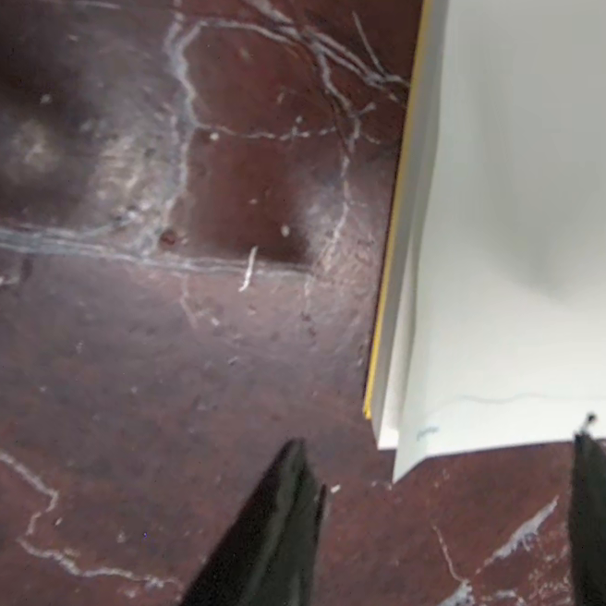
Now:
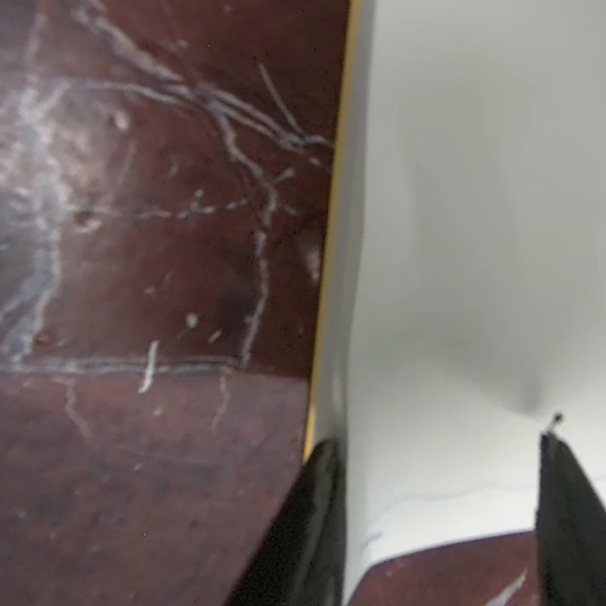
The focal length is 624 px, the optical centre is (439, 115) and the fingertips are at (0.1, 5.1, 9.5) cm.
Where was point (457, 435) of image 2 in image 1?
[506, 343]
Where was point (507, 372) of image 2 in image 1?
[549, 288]
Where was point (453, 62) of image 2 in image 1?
[510, 14]
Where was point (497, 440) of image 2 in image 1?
[540, 350]
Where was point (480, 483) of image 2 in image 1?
[524, 391]
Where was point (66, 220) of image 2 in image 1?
[194, 136]
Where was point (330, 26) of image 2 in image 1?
out of view
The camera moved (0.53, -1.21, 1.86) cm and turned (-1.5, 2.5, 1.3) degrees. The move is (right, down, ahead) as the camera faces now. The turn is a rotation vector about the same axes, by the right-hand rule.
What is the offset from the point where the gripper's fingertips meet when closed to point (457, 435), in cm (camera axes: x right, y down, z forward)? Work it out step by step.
Same point in image 1: (506, 343)
Lens distortion: small
With the camera's turn undone = (506, 343) rotated by (1.5, -2.5, -1.3) degrees = (483, 323)
Parallax in y = 323 - 435 = -112 px
Pixels from centre = 323 - 115 = 208 px
Depth = (focal length × move down - pixels from centre × move ahead) / parallax = (624 × (-1.21) - 208 × 1.86) / (-112) = (-755.04 - 386.88) / (-112) = -1141.92 / (-112) = 10.2 cm
Right of the camera ≈ 0.3 cm
Down from the camera ≈ 4.9 cm
Offset = (right, down, depth) - fingertips = (0.3, 4.9, 10.2) - (0.1, 5.1, 9.5) = (0.2, -0.2, 0.7) cm
Would the fingertips close on that exact spot? maybe
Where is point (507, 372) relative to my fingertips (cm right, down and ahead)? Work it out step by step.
Same point in image 1: (549, 288)
Lens distortion: small
With the camera's turn undone = (549, 288) rotated by (1.5, -2.5, -1.3) degrees = (524, 267)
Parallax in y = 267 - 372 = -105 px
Pixels from centre = 267 - 115 = 152 px
Depth = (focal length × move down - pixels from centre × move ahead) / parallax = (624 × (-1.21) - 152 × 1.86) / (-105) = (-755.04 - 282.72) / (-105) = -1037.76 / (-105) = 9.9 cm
Right of the camera ≈ 1.1 cm
Down from the camera ≈ 3.8 cm
Offset = (right, down, depth) - fingertips = (1.1, 3.8, 9.9) - (0.1, 5.1, 9.5) = (1.0, -1.3, 0.4) cm
Would the fingertips close on that exact spot? maybe
